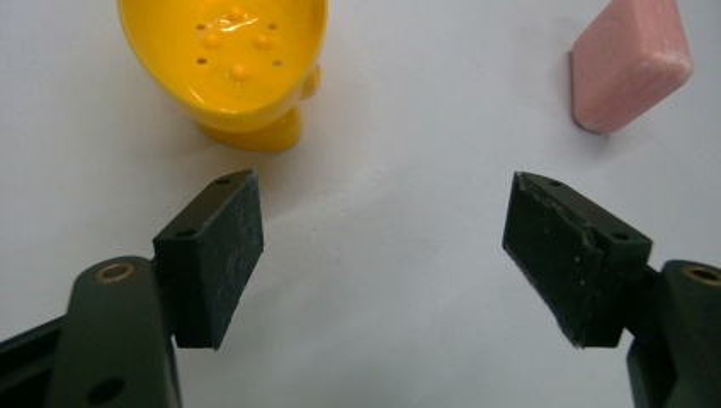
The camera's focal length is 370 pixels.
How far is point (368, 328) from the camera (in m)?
0.144
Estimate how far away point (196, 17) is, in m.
0.165
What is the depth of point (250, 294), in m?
0.141
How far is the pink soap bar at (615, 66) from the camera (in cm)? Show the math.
Actual size ≈ 6.2 cm
Edges: (574, 68), (691, 64)
Size in the image = √((691 - 574)² + (68 - 64)²) = 117 px
Depth = focal length · actual size / size in the image = 370 · 6.2 / 117 = 19.6 cm
